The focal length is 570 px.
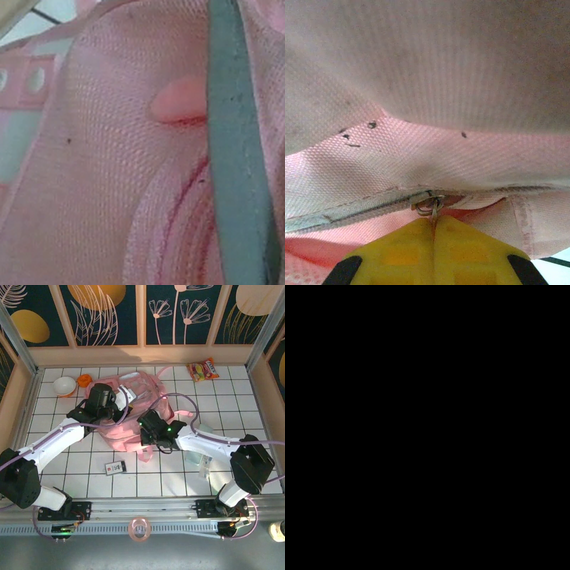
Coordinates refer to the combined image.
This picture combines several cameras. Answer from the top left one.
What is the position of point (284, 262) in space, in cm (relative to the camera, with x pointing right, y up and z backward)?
(2.1, -1.8, -8.3)

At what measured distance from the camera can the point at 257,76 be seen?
109 millimetres

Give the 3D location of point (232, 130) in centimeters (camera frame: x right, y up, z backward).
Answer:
(1.7, 0.2, -10.2)

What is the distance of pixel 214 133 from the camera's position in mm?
103

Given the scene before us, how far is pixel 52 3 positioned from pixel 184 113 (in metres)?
0.350

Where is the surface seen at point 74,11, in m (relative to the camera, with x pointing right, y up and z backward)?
(-0.052, 0.104, -0.477)

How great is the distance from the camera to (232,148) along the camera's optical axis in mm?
100

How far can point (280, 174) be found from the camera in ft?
0.312

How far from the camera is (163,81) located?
17.8cm

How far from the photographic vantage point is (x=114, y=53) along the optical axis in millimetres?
191

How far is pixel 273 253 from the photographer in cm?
8.7

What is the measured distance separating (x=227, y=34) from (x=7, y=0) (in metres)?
0.427

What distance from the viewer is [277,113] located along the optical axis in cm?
10.4

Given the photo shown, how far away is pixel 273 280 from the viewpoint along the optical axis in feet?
0.275
